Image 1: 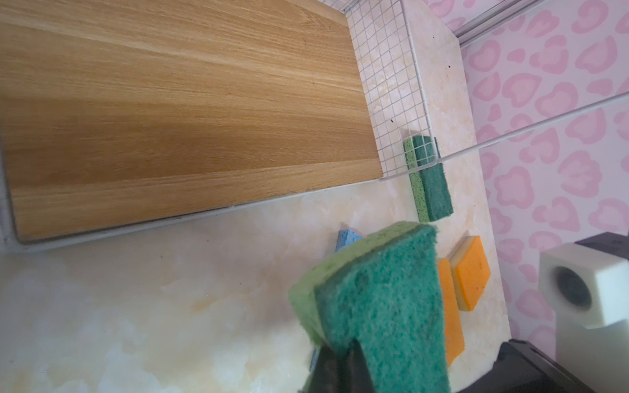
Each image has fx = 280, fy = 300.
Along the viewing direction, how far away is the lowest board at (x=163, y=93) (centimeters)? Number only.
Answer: 18.8
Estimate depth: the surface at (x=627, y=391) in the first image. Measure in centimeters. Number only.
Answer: 12.7
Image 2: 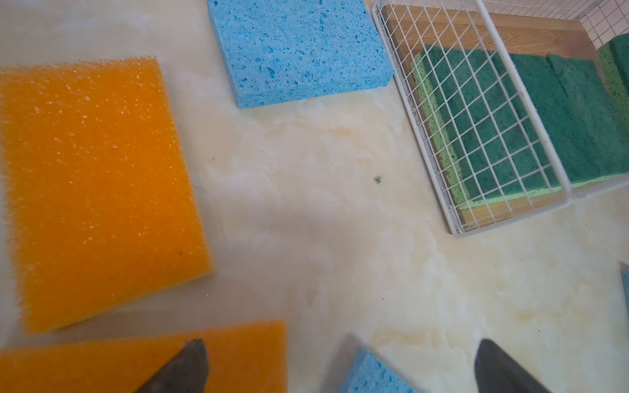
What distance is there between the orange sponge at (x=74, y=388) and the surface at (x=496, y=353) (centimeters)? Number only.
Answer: 15.0
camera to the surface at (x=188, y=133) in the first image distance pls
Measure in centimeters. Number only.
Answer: 19.3
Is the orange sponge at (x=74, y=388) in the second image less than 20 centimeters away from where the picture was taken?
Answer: yes
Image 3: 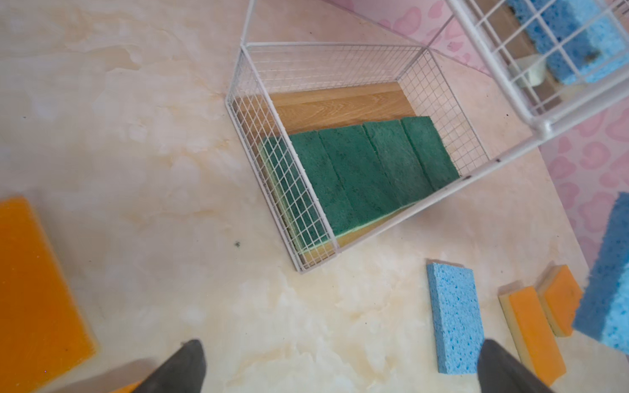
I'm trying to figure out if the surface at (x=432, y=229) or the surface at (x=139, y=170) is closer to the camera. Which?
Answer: surface at (x=139, y=170)
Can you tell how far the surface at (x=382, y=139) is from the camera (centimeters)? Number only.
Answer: 37.1
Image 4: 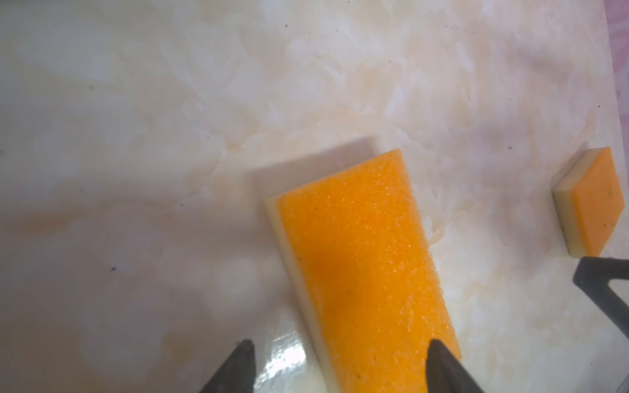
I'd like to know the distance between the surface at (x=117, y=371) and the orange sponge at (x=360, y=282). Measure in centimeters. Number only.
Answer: 9.2
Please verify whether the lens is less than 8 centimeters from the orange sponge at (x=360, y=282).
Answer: no
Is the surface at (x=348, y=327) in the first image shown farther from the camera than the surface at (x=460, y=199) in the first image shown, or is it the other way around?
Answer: surface at (x=460, y=199) in the first image shown
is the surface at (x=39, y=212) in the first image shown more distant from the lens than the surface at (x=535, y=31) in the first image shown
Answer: no
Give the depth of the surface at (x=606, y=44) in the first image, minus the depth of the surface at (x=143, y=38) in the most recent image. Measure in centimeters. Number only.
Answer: 38.7
